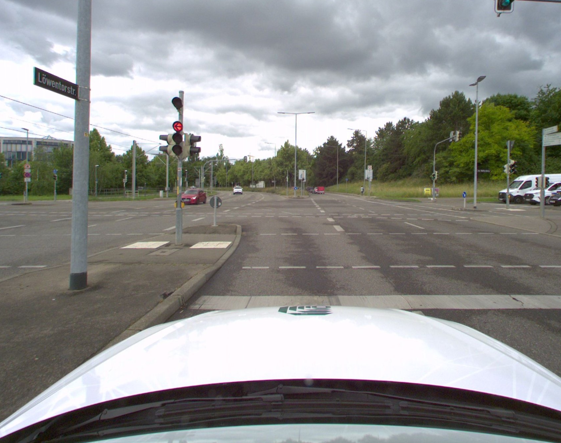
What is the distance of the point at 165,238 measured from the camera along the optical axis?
31.2 ft

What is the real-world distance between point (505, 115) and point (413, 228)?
145ft

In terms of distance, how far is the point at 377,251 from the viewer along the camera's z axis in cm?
745

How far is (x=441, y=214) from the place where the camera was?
16.6 meters

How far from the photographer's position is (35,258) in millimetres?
7516

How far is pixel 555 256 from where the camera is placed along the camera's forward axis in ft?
21.4

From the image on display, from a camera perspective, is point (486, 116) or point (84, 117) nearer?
point (84, 117)

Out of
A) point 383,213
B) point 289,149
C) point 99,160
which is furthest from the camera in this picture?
point 289,149

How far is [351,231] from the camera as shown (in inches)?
411

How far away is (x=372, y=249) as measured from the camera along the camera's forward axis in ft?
25.2

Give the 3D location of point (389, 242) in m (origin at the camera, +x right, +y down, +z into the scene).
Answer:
(2.89, 0.55, 8.41)

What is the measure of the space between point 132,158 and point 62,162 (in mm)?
13284

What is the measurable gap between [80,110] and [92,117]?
245 millimetres

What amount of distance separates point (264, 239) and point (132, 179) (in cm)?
6908

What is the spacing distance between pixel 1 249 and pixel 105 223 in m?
5.91

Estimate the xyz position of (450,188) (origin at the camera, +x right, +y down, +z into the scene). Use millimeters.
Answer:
(23331, -4460, 42229)

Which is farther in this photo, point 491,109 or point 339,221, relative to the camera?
point 491,109

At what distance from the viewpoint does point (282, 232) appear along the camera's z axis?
10665 mm

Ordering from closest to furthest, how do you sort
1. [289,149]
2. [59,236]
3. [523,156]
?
[59,236] → [523,156] → [289,149]

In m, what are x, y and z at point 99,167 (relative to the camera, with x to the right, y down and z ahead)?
(-29.08, -8.83, 53.09)

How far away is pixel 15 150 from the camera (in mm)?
71632

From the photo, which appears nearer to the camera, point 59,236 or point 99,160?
point 59,236

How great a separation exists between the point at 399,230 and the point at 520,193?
945 inches
